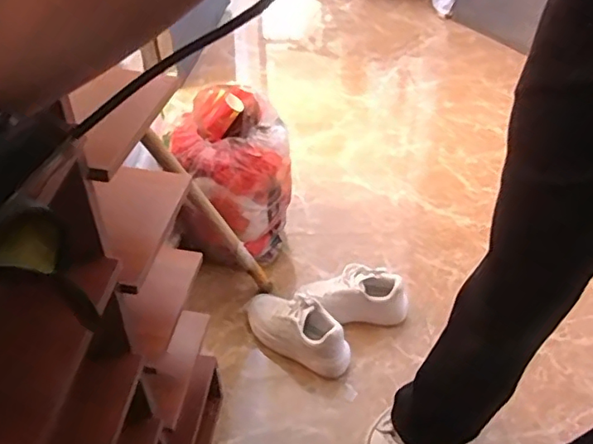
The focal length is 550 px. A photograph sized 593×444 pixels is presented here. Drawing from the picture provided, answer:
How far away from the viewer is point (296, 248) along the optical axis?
1283 millimetres

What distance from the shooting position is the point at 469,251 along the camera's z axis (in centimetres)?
124.5

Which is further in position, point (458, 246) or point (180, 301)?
point (458, 246)

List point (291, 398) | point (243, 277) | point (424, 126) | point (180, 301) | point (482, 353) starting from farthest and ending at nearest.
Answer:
1. point (424, 126)
2. point (243, 277)
3. point (291, 398)
4. point (180, 301)
5. point (482, 353)

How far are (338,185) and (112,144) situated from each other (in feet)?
3.465

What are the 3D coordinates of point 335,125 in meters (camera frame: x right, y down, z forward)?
(0.128, -0.321, 1.817)

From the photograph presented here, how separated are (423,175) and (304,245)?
46.2 centimetres

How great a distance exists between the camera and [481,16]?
2304mm

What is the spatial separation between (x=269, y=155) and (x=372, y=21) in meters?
1.660

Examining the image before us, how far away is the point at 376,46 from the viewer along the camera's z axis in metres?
2.361

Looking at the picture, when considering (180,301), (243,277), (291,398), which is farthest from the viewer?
(243,277)

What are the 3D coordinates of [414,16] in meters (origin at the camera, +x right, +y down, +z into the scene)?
(0.544, -0.949, 2.519)

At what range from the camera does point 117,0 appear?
0.827 ft

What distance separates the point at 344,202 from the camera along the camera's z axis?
56.76 inches

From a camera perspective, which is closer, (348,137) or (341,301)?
(341,301)

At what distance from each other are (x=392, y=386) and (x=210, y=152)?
56.1 cm

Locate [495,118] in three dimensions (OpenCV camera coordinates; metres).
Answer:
(0.606, -0.316, 1.660)

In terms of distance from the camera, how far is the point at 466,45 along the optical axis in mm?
2197

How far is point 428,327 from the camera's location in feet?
3.657

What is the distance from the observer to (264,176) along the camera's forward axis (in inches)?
42.15

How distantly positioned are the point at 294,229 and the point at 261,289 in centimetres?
21.7

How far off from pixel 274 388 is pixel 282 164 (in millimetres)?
436

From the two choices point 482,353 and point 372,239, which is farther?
point 372,239
